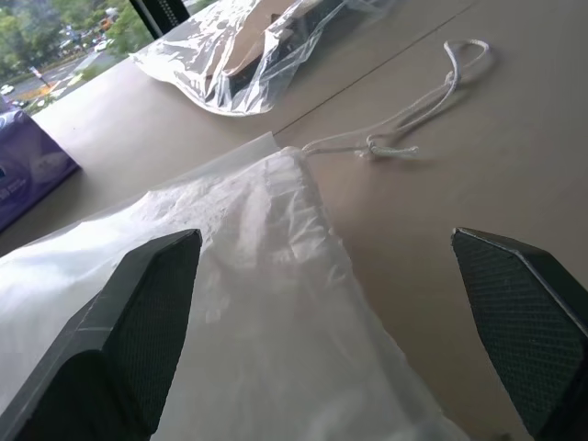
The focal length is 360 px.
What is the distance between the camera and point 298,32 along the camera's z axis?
0.274 m

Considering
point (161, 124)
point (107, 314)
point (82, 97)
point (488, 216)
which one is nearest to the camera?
point (107, 314)

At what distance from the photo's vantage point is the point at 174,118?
0.321m

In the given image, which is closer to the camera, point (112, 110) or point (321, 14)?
point (321, 14)

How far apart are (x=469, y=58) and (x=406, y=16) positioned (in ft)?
0.309

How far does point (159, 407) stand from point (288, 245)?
77 mm

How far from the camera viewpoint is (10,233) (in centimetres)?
29.3

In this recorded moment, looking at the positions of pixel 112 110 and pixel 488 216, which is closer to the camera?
pixel 488 216

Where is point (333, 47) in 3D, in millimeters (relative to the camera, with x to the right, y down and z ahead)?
(32, -146, 298)

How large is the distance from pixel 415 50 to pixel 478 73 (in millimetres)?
58

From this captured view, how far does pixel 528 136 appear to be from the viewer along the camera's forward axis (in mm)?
165

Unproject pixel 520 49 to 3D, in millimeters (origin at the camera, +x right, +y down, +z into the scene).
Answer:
(132, -101, 207)

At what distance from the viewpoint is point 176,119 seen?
0.317 metres

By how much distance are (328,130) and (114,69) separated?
0.392m

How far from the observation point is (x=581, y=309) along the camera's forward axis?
0.059 meters

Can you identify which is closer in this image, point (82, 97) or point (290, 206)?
point (290, 206)

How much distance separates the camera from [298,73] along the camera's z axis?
11.35 inches

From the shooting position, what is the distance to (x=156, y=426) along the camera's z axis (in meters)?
0.069

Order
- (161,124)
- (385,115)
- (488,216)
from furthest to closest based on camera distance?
(161,124)
(385,115)
(488,216)

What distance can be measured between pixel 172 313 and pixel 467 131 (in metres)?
0.167

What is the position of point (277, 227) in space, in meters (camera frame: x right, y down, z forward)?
(-0.007, 0.002, 0.143)

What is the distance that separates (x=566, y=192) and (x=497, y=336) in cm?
9.3

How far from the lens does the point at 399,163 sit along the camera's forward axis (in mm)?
184
